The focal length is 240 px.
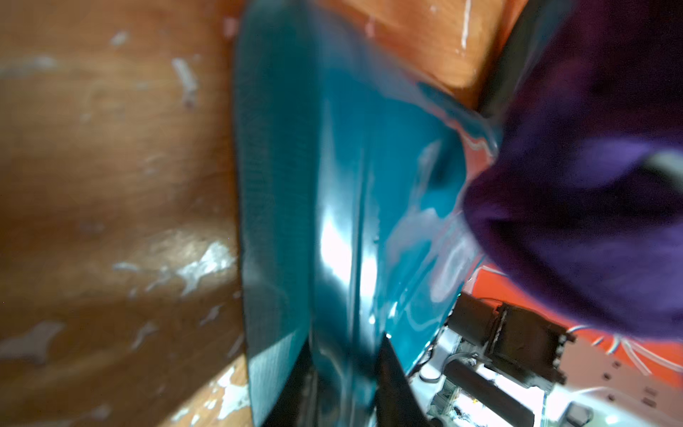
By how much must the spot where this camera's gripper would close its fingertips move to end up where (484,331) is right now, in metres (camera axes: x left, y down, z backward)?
(-0.193, 0.112, -0.235)

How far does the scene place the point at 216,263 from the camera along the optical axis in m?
0.07

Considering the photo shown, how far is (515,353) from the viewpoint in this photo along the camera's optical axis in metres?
0.29

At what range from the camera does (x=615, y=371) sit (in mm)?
256

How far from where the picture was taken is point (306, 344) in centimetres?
8.5

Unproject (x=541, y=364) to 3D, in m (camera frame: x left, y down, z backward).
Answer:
(-0.231, 0.173, -0.280)

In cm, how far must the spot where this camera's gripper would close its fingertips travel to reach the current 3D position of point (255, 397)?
4.4

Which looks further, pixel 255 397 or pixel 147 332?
pixel 255 397

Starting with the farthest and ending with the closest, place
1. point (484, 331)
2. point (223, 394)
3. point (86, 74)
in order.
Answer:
point (484, 331)
point (223, 394)
point (86, 74)

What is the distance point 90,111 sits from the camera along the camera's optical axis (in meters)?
0.04

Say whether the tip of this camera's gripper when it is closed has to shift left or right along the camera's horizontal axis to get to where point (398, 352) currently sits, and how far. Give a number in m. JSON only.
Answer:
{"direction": "right", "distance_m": 0.036}

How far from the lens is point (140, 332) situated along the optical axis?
60 millimetres

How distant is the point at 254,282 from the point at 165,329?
2.5cm

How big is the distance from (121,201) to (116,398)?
0.160 ft

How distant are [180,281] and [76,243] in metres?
0.02

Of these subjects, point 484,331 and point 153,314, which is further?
point 484,331

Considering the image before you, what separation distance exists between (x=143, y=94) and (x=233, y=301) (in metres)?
0.06

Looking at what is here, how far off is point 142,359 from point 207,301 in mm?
19

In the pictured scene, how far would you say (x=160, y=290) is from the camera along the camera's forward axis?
61 millimetres

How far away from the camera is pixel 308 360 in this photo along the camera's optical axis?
77 mm

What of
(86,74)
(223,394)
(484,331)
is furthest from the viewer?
(484,331)

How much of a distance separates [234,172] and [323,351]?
0.186 ft

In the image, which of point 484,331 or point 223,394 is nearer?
point 223,394

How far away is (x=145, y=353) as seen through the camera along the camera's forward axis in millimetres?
63

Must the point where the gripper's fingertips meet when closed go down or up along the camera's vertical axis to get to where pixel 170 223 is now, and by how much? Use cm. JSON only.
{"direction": "up", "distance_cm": 4.7}

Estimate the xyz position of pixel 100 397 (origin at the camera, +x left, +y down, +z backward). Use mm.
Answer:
(59, 43, -58)

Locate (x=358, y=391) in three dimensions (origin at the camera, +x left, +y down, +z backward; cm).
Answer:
(-0.4, 5.5, -7.6)
